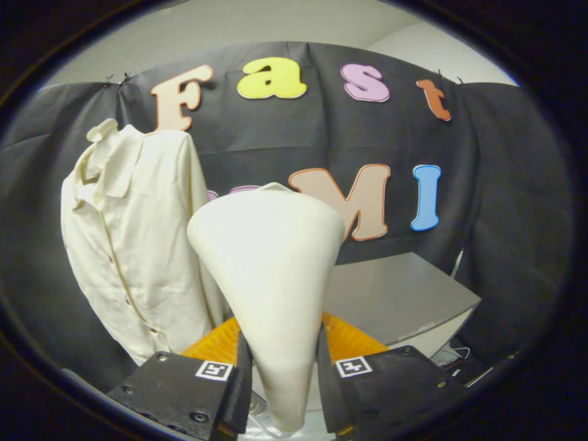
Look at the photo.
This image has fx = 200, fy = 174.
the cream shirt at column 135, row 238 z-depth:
24.1cm
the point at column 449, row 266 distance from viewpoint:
78.3cm
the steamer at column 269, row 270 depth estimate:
9.8cm
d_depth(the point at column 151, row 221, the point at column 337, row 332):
14.6cm
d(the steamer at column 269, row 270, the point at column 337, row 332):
6.1cm
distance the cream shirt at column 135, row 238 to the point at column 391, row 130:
82.4cm
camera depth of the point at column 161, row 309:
26.5cm
